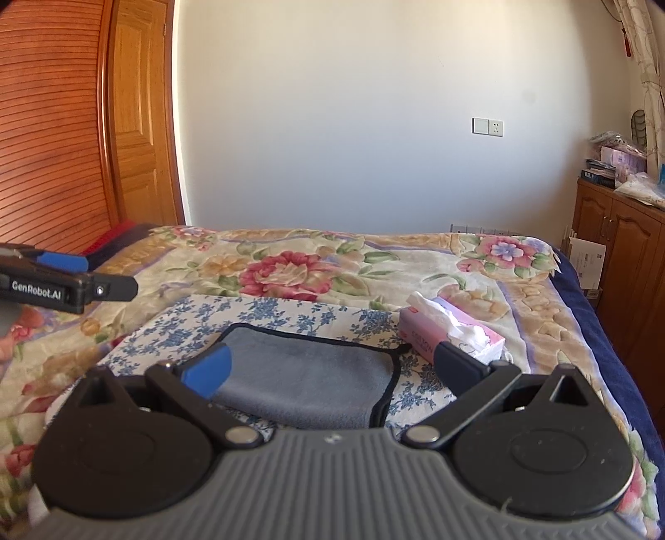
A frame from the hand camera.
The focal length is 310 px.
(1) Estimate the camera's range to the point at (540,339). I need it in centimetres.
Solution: 48.6 centimetres
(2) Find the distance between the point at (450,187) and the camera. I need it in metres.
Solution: 1.542 metres
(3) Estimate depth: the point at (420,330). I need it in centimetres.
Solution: 44.7 centimetres
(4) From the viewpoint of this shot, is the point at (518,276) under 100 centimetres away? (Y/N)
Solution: Y
